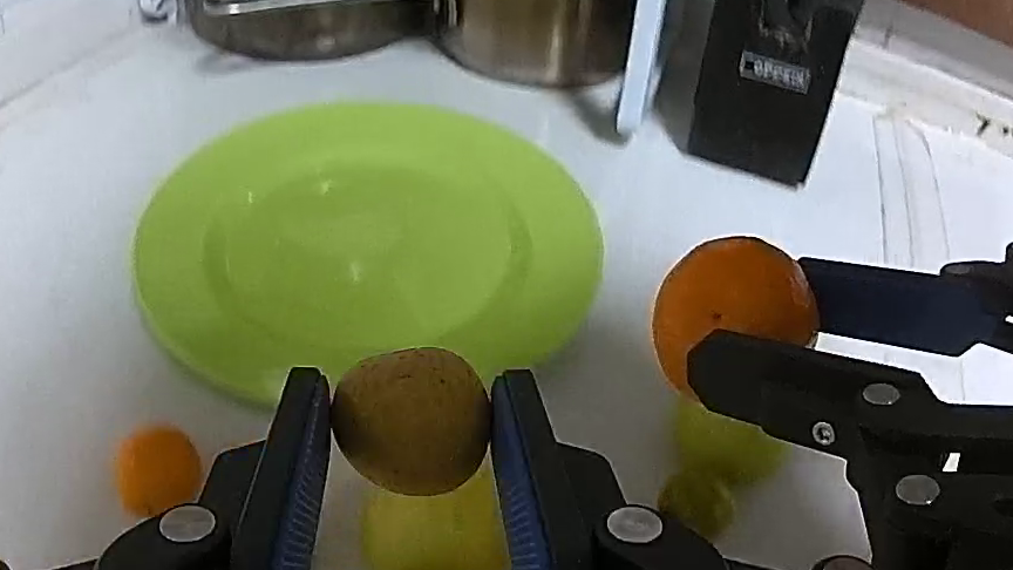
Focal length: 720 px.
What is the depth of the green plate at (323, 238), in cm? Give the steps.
Physical span ≈ 21.8 cm
Edges: (134, 272), (596, 221)
Span in pixels = √((596 - 134)² + (272 - 221)²) = 465 px
Depth = focal length × physical span / span in pixels = 720 × 21.8 / 465 = 33.8 cm
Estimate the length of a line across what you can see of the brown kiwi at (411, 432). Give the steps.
Physical span ≈ 2.5 cm
Edges: (411, 350), (411, 494)
Span in pixels = 494 - 350 = 144 px
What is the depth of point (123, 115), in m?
0.453
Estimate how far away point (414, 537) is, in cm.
19.1
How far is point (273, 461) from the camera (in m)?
0.092
